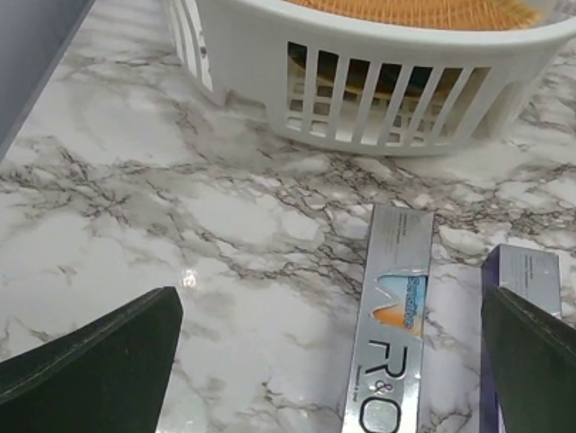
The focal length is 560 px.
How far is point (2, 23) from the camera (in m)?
0.476
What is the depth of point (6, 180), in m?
0.440
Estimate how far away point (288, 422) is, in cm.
37.6
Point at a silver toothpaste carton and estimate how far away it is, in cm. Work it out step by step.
Pixel: (384, 376)
Opposite edges: (356, 337), (421, 343)
Apparent span = sqrt((421 - 356)**2 + (343 - 337)**2) = 65 px
True span ~ 4.4 cm
Distance from the camera = focal length * true span / apparent span = 560 * 4.4 / 65 = 37.9 cm
